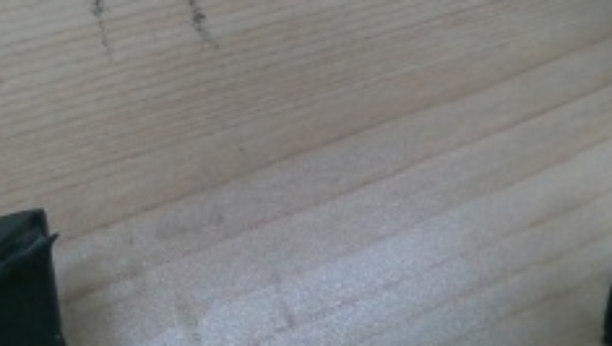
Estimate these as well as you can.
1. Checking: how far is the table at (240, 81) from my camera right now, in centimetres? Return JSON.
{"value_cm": 12.1}
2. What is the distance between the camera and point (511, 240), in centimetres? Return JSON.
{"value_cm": 10.6}
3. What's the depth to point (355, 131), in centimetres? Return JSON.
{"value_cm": 11.6}
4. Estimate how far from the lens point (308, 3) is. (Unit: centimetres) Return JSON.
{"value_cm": 13.3}
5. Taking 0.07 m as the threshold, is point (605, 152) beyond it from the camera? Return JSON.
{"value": true}
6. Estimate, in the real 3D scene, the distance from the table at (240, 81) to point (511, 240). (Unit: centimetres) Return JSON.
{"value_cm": 6.3}
